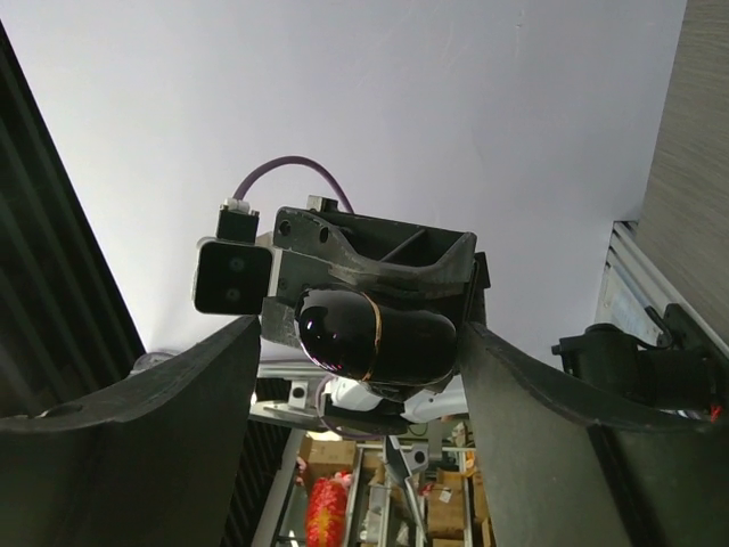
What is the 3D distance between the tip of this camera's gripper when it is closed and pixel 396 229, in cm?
7.3

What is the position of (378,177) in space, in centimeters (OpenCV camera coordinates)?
(2.0, -15.3, 71.3)

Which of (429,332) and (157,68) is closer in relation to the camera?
(429,332)

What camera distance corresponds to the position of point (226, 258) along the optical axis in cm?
25.0

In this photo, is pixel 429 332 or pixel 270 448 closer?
pixel 429 332

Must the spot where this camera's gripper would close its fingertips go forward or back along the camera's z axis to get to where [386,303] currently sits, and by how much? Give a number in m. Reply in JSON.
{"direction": "back", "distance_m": 0.023}

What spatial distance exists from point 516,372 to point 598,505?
34 mm

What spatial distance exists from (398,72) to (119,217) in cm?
55.4

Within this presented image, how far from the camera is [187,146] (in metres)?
0.72

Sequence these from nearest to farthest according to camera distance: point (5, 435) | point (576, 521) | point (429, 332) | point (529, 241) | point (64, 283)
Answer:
point (5, 435) → point (576, 521) → point (429, 332) → point (529, 241) → point (64, 283)

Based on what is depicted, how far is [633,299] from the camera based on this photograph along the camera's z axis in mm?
638

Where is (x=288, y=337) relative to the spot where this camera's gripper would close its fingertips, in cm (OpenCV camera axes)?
(-3.6, 1.4, 7.4)

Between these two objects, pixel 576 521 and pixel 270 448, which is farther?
pixel 270 448

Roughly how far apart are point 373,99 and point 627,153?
1.254 feet

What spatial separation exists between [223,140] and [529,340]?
2.118ft

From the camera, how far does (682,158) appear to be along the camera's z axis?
0.51 metres

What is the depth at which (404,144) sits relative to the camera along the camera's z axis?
2.240 ft

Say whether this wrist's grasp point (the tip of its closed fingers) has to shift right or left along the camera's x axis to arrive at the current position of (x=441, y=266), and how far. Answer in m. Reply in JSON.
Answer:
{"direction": "right", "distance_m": 0.029}

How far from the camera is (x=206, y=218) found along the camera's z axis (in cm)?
78.4

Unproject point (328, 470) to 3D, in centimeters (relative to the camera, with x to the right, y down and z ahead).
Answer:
(-37.1, 193.9, 437.2)

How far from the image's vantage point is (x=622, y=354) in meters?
0.44

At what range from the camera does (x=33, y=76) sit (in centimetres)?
69.1

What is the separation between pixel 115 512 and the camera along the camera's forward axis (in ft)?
0.21

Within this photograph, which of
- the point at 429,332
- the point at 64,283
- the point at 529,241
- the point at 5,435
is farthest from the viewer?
the point at 64,283

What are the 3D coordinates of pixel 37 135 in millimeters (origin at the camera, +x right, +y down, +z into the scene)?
(-1495, -626, 2003)

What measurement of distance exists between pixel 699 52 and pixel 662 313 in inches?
11.82

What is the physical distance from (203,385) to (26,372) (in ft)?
8.29
